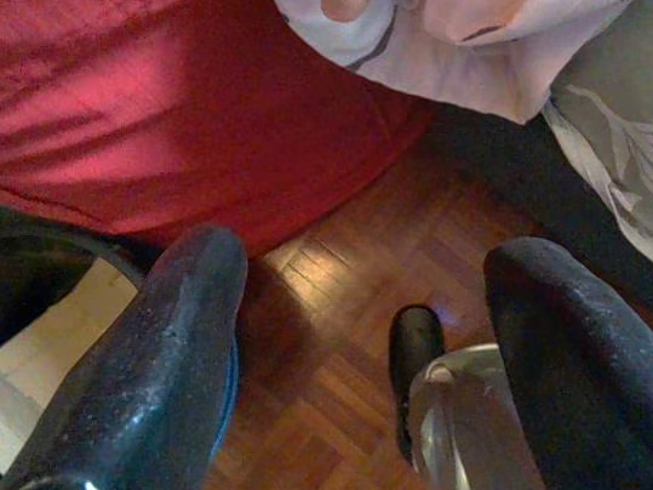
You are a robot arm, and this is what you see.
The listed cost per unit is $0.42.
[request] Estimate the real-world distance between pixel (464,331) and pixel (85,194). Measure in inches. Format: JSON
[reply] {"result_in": 18.6}
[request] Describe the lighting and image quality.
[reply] Dim and grainy, slightly blurry
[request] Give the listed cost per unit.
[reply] $0.42
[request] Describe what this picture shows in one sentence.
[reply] Two dark gripper fingers point toward a parquet wooden floor, with red fabric and pale patterned fabric hanging above it and a few partly visible objects around.
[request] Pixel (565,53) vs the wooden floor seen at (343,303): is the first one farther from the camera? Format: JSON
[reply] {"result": false}
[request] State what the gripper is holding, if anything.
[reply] Nothing; the fingers are open
